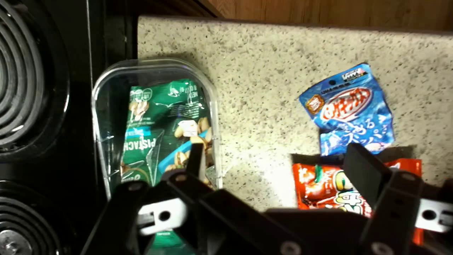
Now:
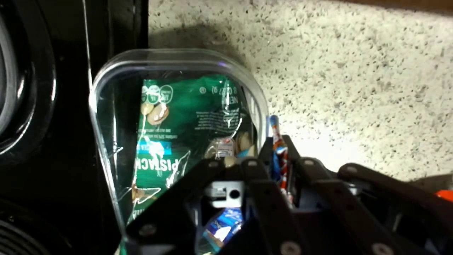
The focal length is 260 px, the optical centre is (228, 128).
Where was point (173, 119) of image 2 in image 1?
[152, 111]
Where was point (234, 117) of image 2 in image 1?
[195, 107]
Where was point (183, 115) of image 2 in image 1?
[159, 108]
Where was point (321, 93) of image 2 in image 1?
[269, 94]
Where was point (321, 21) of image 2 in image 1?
[261, 40]
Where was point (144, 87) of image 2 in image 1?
[132, 91]
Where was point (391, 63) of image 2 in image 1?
[319, 67]
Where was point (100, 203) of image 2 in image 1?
[97, 187]
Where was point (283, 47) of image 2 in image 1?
[235, 60]
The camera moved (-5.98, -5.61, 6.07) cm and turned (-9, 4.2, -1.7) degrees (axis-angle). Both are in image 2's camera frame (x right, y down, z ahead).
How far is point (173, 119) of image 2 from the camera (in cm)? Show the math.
Match in image 1: (152, 111)
Lens distortion: small
With the camera's turn undone = (152, 111) rotated by (9, -4.2, 1.7) degrees = (130, 66)
Shift in y = 66 - 119 = -53 px
Pixels from centre = 66 - 128 = -62 px
Depth = (focal length · move down - pixels from centre · move ahead) / shift = (260 · (-5.61) - (-62) · 6.07) / (-53) = (-1458.6 - (-376.34)) / (-53) = -1082.26 / (-53) = 20.4 cm
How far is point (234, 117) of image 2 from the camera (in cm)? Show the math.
Match in image 1: (195, 107)
Lens distortion: small
With the camera's turn undone = (195, 107) rotated by (9, -4.2, 1.7) degrees = (176, 63)
Shift in x = 176 - 234 = -58 px
Pixels from centre = 176 - 228 = -52 px
Depth = (focal length · move right - pixels from centre · move ahead) / shift = (260 · (-5.98) - (-52) · 6.07) / (-58) = (-1554.8 - (-315.64)) / (-58) = -1239.16 / (-58) = 21.4 cm
